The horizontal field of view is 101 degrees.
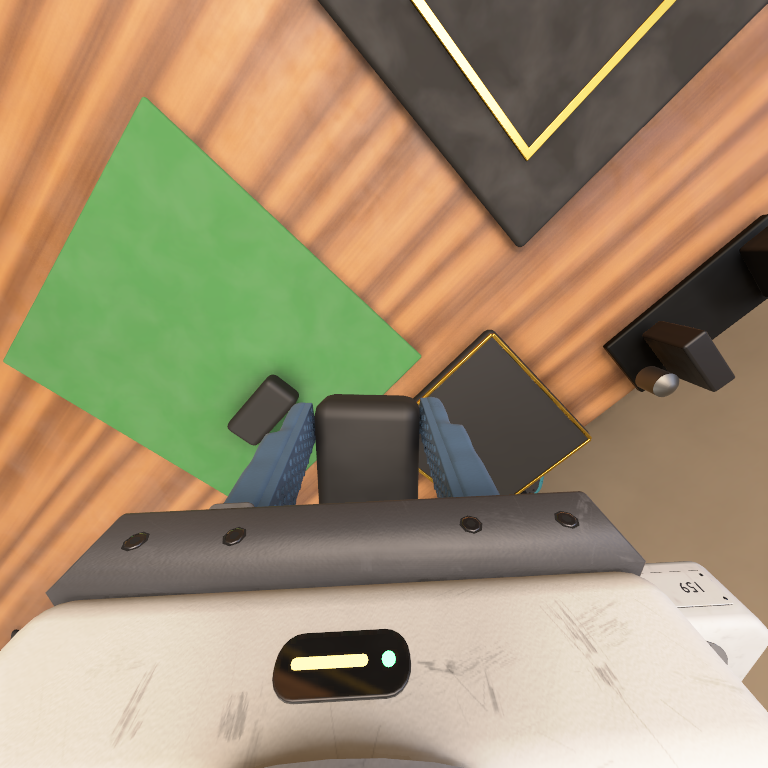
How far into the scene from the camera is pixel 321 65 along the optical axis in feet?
0.913

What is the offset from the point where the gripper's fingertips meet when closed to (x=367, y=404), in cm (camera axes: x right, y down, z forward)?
(0.1, -0.7, -1.6)

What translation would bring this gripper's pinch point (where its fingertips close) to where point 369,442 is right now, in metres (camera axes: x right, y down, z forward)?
(0.002, 0.010, -0.016)

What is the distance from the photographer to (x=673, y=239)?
34.4 cm

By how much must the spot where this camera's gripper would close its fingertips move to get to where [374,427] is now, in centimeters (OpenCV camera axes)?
(0.4, 0.3, -1.8)

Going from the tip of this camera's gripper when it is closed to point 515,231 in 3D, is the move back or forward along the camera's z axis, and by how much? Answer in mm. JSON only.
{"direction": "forward", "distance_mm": 161}

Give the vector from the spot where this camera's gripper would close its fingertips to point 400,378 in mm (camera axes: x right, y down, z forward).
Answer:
(30, -24, 233)

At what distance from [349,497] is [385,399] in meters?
0.052

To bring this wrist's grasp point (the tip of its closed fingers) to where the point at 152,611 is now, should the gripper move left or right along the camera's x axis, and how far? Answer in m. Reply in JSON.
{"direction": "left", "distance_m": 0.030}

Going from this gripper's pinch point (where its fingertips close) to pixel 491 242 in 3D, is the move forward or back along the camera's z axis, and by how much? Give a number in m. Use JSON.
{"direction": "forward", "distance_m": 0.176}

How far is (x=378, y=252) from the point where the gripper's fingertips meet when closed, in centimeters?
23.8

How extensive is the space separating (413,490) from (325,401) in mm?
61

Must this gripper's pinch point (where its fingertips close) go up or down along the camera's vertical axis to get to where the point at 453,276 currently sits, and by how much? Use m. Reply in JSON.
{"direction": "up", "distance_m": 0.138}

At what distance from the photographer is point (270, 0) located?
261mm

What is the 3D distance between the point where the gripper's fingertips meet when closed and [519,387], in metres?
0.284

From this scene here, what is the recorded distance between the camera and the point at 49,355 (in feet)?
1.190

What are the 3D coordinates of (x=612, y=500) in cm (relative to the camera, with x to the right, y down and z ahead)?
(76.1, 38.8, 103.8)

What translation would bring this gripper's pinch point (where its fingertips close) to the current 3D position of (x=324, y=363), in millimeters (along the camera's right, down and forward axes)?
(-63, -42, 215)

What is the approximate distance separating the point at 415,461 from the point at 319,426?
1.93 inches

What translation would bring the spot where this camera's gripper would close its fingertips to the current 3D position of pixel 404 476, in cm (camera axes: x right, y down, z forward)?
(1.8, 2.7, -1.4)
